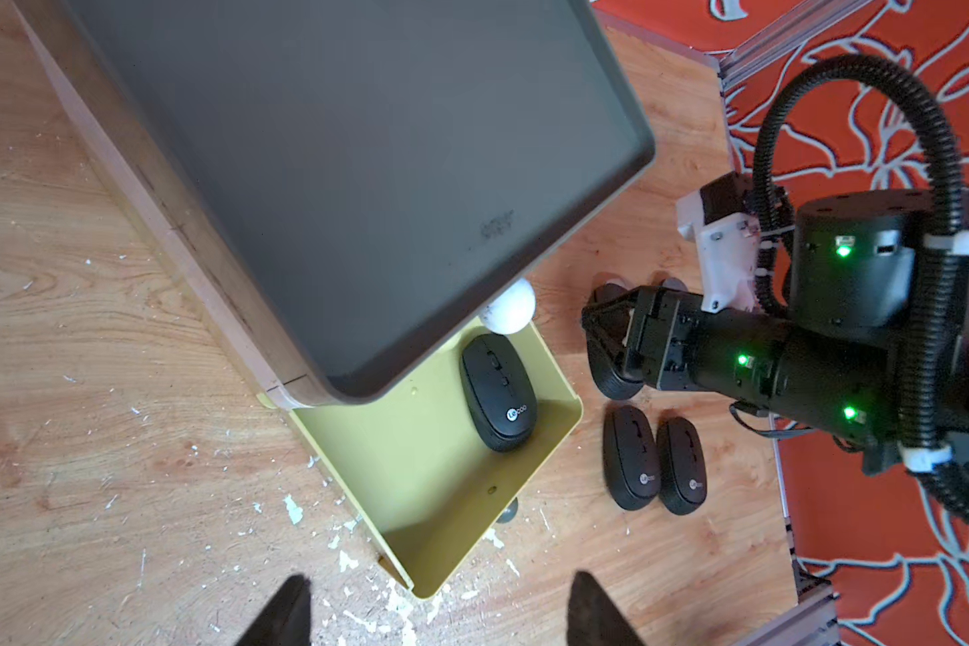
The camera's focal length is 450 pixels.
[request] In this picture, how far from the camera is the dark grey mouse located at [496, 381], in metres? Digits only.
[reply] 0.395
